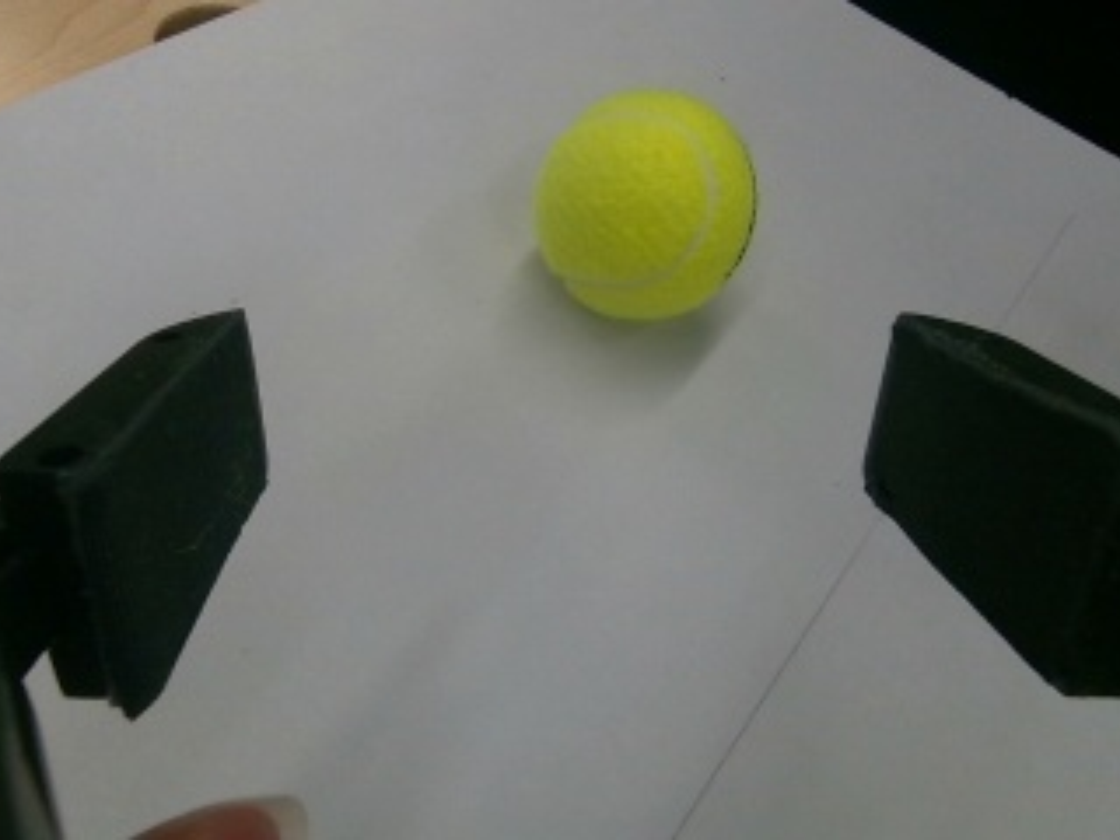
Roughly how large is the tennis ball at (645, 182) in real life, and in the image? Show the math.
Physical span ~ 6.3 cm
Opposite edges: (645, 92), (645, 320)
Span in the image = 320 - 92 = 228 px
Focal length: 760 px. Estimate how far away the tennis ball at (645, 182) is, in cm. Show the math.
Distance from the camera = focal length * physical span / span in the image = 760 * 6.3 / 228 = 21.0 cm
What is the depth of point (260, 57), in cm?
29.0
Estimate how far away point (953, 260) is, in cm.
29.3
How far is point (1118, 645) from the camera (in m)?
0.071
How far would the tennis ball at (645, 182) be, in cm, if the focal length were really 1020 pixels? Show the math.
Distance from the camera = focal length * physical span / span in the image = 1020 * 6.3 / 228 = 28.2 cm
